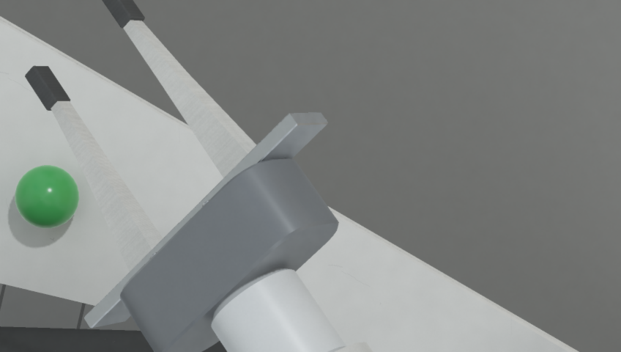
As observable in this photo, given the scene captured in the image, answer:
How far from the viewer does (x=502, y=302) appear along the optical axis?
1724mm

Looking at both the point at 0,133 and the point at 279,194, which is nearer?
the point at 279,194

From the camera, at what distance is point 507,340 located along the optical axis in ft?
3.30

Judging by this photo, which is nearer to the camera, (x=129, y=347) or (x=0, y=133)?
(x=129, y=347)

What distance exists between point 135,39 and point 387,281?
1.308ft

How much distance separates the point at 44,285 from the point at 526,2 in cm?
85.4

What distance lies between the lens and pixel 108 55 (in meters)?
1.71

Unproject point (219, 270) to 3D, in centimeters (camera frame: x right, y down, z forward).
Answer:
(-3.5, 3.7, 60.6)

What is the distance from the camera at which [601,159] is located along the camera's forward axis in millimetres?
1716

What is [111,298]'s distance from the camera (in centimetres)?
64.7

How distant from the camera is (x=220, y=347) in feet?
3.11

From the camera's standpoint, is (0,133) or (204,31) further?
(204,31)

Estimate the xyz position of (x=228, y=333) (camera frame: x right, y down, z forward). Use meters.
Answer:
(-0.032, 0.061, 0.609)

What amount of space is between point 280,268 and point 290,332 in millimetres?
32

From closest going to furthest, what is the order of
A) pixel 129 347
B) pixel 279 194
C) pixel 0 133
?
pixel 279 194 < pixel 129 347 < pixel 0 133

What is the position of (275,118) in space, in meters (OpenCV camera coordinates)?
(-0.038, -0.063, 1.713)

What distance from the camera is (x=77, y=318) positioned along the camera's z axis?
3.292ft

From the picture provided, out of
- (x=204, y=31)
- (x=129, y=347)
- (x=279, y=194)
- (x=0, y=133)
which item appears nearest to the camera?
(x=279, y=194)

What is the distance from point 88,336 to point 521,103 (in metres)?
0.84

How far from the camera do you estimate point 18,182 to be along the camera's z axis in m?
0.98

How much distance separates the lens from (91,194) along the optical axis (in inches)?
39.37

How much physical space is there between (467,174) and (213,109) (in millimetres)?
1109

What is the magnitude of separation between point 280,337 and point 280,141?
0.07 metres
